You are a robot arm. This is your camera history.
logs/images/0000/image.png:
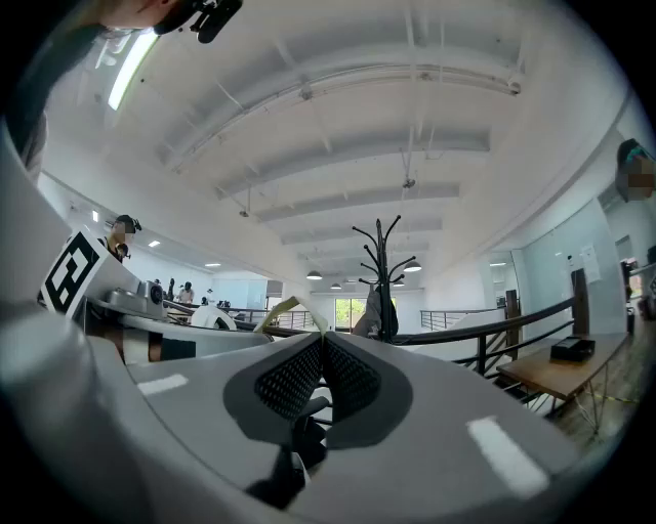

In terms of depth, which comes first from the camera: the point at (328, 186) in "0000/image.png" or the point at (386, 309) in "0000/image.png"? The point at (386, 309) in "0000/image.png"
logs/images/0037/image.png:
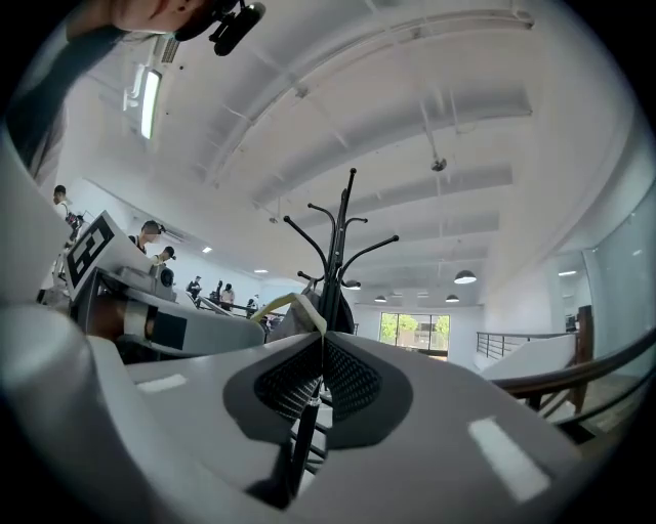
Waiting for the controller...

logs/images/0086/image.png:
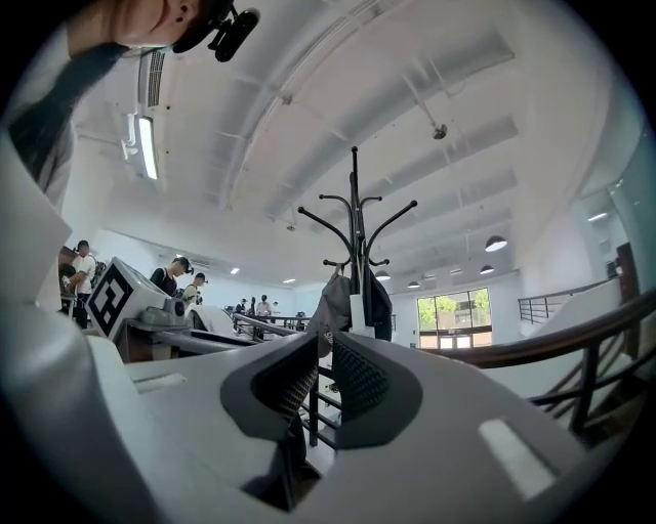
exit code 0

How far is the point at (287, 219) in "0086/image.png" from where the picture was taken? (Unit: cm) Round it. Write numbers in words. Four hundred seven centimetres
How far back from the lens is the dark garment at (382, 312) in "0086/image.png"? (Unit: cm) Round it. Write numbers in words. Forty-two centimetres
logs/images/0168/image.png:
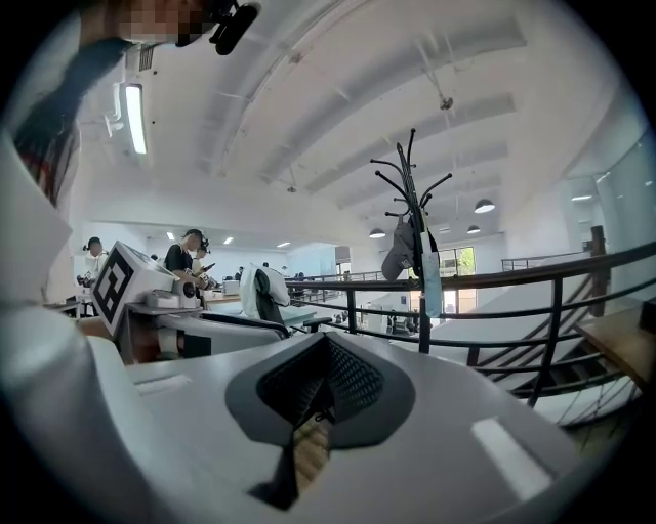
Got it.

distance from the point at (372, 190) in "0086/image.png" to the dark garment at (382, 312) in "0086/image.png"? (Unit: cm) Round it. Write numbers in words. Three hundred thirty-one centimetres
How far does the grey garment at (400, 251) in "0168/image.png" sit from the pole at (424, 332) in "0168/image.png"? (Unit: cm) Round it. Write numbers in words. Thirty-seven centimetres
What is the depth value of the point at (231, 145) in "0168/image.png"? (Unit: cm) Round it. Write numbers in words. Two hundred five centimetres
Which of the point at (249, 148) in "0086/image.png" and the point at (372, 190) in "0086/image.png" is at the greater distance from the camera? The point at (372, 190) in "0086/image.png"
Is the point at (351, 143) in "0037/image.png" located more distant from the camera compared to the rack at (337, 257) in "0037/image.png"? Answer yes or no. Yes
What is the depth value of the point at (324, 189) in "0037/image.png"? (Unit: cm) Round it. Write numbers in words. Three hundred seven centimetres
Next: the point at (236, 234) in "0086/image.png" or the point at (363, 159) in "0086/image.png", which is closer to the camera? The point at (363, 159) in "0086/image.png"
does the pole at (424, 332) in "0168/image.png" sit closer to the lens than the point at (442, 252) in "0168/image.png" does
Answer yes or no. Yes
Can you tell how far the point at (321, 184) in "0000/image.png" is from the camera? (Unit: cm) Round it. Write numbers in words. Three hundred nine centimetres
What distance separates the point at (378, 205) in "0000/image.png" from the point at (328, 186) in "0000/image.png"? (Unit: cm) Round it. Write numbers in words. One hundred thirty-two centimetres
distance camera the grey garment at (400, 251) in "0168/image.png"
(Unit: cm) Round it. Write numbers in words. Sixty centimetres
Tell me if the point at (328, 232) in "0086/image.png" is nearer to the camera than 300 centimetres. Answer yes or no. No
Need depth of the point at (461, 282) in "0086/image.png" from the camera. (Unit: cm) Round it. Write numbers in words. Four hundred seventy-eight centimetres
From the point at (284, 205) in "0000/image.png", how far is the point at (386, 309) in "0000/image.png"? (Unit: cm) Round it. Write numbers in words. Three hundred sixty-eight centimetres
